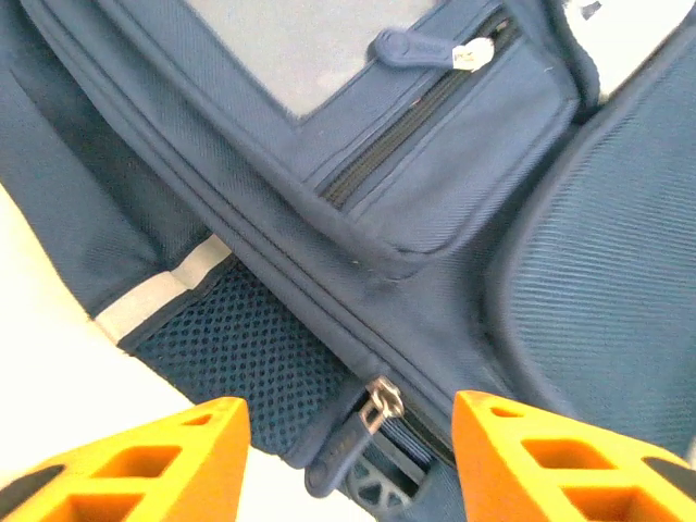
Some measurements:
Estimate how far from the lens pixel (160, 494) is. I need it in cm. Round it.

6 centimetres

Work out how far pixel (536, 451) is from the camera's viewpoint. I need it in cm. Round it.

7 centimetres

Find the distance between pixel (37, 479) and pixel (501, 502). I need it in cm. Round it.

7 centimetres

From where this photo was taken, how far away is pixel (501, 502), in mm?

66 millimetres

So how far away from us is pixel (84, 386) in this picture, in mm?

159 millimetres

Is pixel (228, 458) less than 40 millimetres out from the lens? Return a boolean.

False

